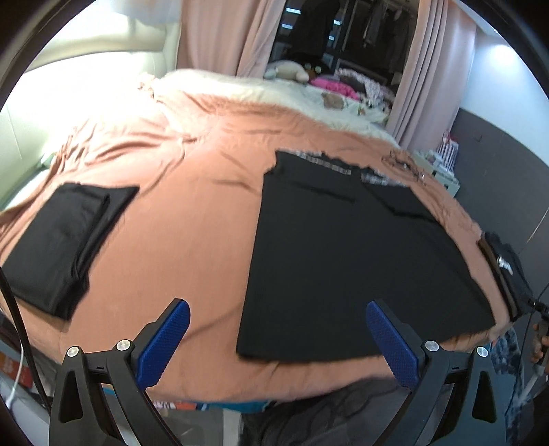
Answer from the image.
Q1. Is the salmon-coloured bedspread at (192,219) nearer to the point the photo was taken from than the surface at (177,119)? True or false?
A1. true

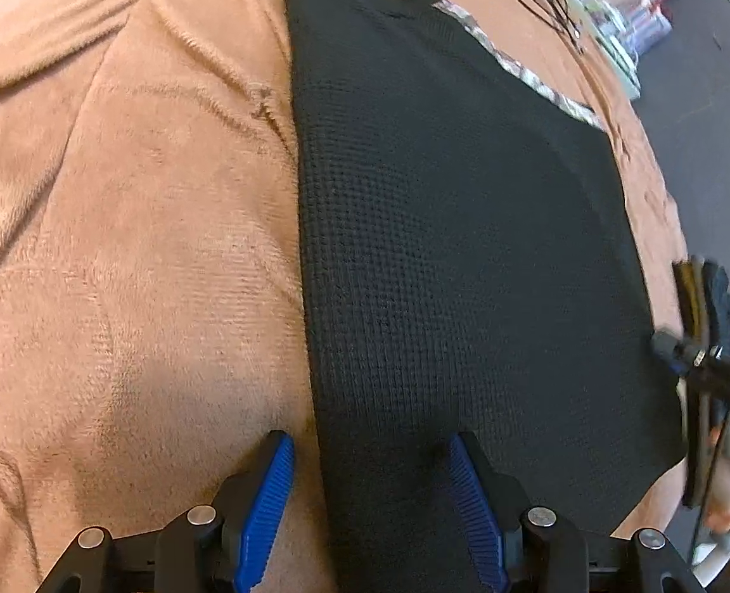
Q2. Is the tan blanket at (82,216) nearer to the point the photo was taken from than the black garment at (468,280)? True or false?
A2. true

